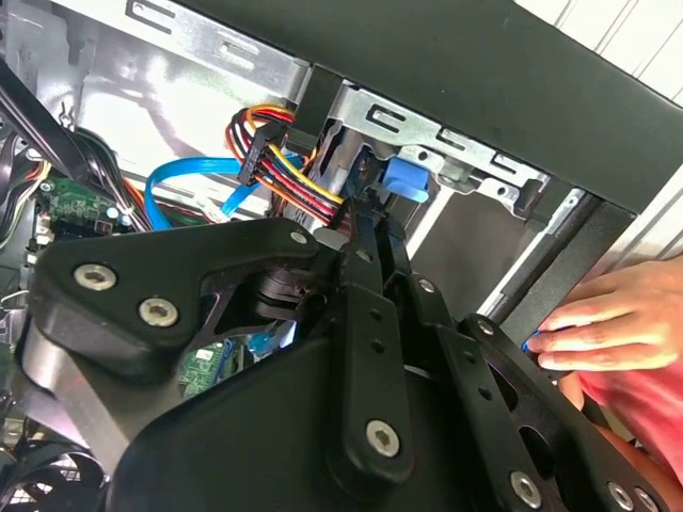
Q: What's the camera's distance to the surface at x=399, y=108?
A. 0.194m
B. 0.129m
A: B
Q: How far is the surface at x=392, y=52 from where the picture was taken?
A. 0.248m
B. 0.117m
A: B
Q: The surface at x=491, y=25 or the surface at x=655, y=287: which one is nearer the camera?
A. the surface at x=655, y=287
B. the surface at x=491, y=25
A: B
Q: In terms of distance to the camera, which is greater: the surface at x=40, y=86 or the surface at x=642, y=381?
A. the surface at x=40, y=86
B. the surface at x=642, y=381
A: B
Q: How much is the distance from the surface at x=655, y=287 to the surface at x=399, y=108?
A. 0.372m
B. 0.697m
A: A
